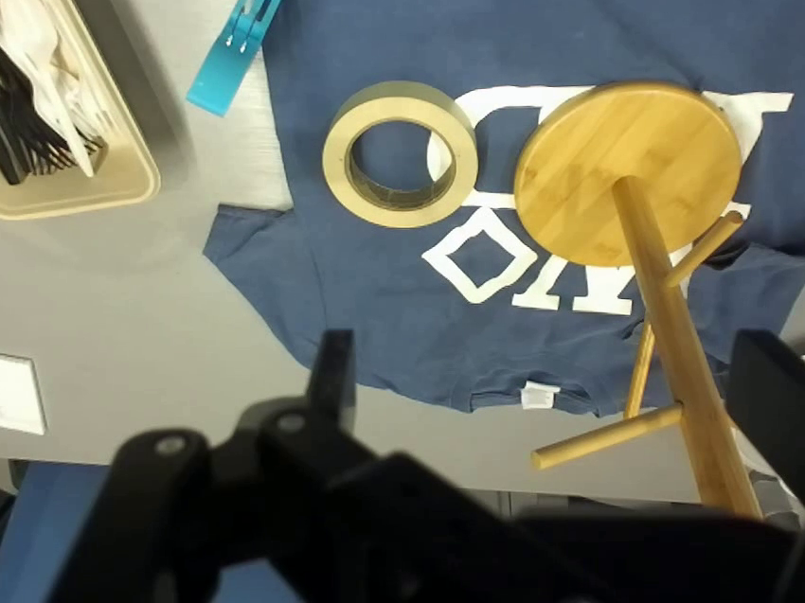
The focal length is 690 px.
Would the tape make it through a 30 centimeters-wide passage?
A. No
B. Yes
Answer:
B. Yes
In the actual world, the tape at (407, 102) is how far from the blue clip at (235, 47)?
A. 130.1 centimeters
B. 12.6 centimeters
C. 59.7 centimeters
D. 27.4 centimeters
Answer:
B. 12.6 centimeters
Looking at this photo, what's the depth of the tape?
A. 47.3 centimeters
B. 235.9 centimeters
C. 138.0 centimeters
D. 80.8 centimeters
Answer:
A. 47.3 centimeters
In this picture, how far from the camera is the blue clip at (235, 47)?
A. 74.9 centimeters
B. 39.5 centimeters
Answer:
B. 39.5 centimeters
